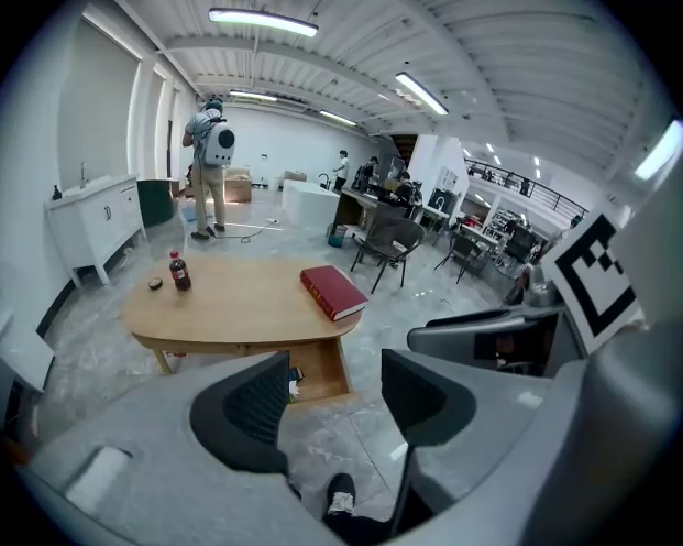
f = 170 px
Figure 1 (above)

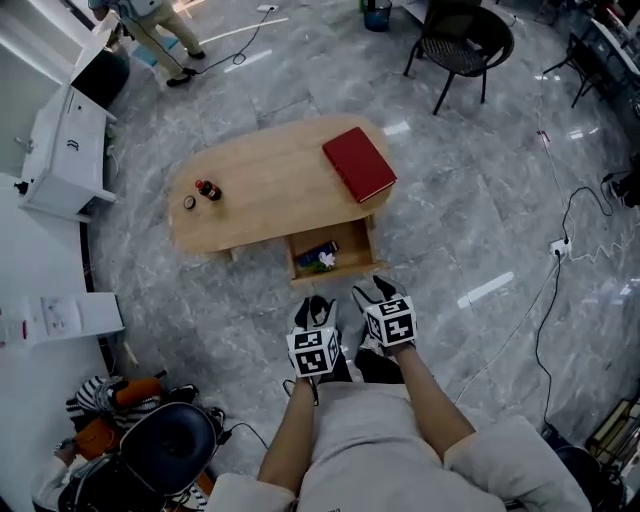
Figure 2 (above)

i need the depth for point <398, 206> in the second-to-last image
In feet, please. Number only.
6

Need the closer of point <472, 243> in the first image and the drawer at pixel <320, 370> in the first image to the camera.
drawer at pixel <320, 370> in the first image

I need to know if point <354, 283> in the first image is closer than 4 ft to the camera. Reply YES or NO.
NO.

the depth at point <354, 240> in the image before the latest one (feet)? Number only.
9

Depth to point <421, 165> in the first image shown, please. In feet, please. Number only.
13

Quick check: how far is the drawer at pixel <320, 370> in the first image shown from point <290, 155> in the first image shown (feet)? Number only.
19

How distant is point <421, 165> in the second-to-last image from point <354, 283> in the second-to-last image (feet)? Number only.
14

